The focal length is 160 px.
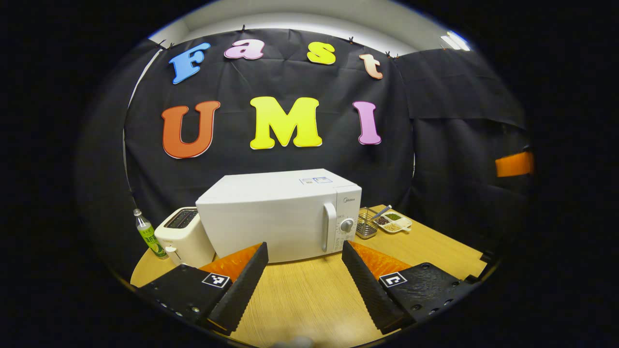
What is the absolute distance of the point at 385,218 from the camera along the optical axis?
573 mm

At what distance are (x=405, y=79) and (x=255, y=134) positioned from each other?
1.18 m

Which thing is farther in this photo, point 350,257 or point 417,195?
point 417,195

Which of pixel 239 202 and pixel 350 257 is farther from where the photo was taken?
pixel 239 202

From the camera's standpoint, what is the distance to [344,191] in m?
0.35

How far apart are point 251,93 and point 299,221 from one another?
0.65 meters

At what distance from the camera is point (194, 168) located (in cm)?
52.9

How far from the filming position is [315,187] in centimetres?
36.2

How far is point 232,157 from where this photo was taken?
1.963 feet

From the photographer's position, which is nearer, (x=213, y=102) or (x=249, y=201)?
(x=249, y=201)

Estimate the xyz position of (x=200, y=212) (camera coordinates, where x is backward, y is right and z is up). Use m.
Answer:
(-0.265, -0.230, -0.085)

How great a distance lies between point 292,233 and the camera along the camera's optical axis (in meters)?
0.34

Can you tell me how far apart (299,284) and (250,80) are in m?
0.90

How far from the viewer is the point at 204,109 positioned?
510mm

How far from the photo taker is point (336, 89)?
2.311ft

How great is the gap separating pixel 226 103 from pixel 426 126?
1165mm

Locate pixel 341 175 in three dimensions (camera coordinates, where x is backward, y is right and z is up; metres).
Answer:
(-0.770, 0.169, 0.012)
